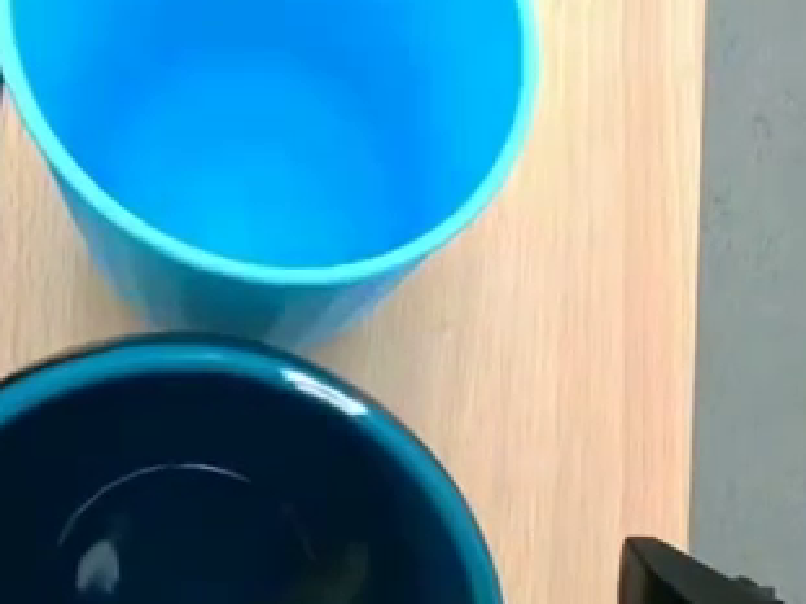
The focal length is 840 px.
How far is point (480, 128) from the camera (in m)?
0.155
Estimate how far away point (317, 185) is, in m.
0.210
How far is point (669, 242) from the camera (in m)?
0.249
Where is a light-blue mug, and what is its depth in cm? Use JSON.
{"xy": [273, 104], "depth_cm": 20.7}
